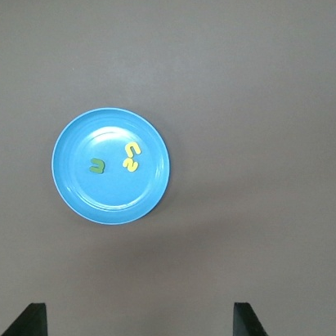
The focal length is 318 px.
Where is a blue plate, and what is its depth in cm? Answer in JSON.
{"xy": [73, 194], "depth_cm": 54.7}
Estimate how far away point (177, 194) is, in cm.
56.6
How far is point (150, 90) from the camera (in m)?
0.532
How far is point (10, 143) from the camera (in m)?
0.544
